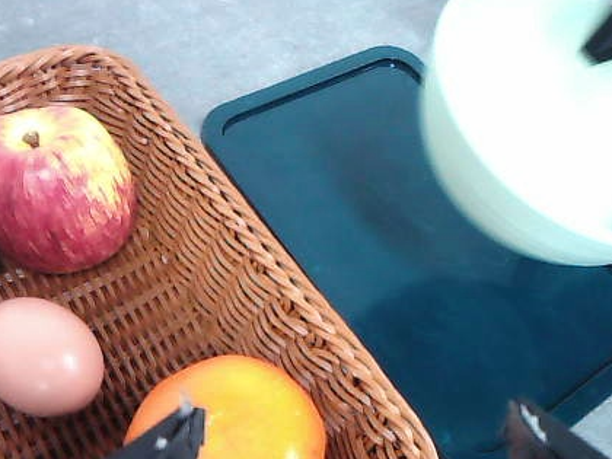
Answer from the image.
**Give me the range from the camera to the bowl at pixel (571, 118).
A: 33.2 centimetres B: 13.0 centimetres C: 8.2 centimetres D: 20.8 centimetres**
A

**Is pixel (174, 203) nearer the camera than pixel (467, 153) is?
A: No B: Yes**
A

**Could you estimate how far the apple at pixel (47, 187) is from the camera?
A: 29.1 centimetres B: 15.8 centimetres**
A

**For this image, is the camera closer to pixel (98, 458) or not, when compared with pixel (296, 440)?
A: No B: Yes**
A

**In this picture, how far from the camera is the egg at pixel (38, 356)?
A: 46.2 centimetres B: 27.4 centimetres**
B

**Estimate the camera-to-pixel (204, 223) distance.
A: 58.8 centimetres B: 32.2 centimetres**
B

